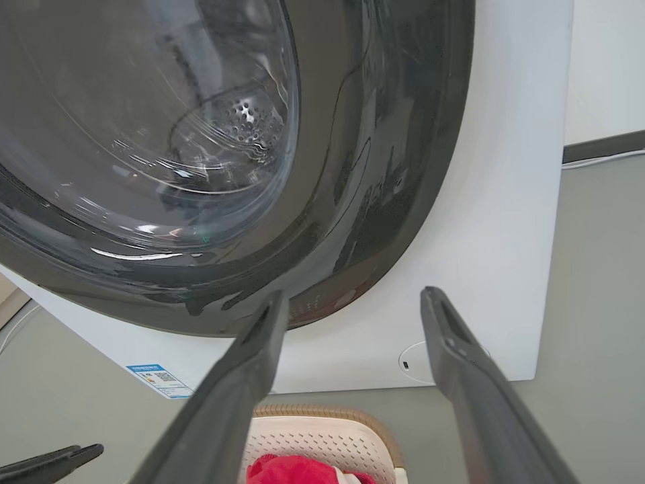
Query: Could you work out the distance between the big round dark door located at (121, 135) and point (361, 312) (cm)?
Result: 28.0 cm
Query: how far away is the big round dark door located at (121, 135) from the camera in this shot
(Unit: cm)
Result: 31.1 cm
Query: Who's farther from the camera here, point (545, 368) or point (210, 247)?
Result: point (545, 368)
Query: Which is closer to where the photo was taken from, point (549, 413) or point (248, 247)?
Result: point (248, 247)
